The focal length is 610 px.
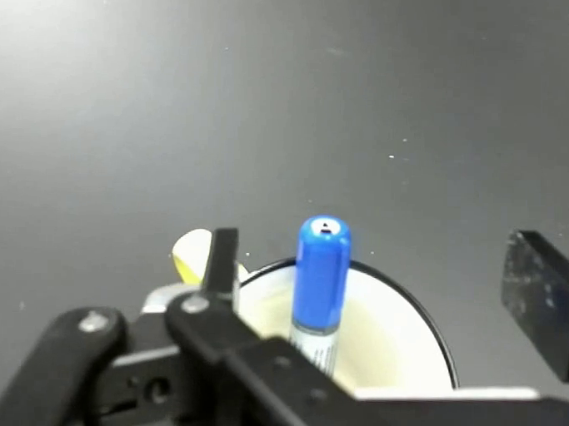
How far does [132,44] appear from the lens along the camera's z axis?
0.33 meters

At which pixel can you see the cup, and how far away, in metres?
(393, 335), 0.220 metres

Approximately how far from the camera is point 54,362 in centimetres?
10.1

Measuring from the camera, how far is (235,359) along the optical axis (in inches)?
3.79

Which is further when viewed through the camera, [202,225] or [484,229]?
[484,229]

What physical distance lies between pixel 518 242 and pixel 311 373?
0.297ft

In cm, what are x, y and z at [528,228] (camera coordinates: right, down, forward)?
(13.0, 0.8, 33.1)

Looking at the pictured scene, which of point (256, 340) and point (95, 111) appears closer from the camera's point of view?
point (256, 340)

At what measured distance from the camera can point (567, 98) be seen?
357mm

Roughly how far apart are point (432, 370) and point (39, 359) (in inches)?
5.86

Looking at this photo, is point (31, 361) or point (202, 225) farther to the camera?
point (202, 225)

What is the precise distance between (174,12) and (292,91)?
0.08 metres

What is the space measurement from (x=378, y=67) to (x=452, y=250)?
0.11 metres

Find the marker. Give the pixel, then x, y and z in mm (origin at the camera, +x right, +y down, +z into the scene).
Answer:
(322, 277), at (11, 19, 182)

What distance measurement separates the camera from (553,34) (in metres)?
0.37

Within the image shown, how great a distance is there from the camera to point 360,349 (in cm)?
21.9

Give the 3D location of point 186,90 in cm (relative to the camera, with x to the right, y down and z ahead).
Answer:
(-5.3, -6.7, 32.7)

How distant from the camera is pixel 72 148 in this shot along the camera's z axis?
0.31 m

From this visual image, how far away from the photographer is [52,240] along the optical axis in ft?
0.96
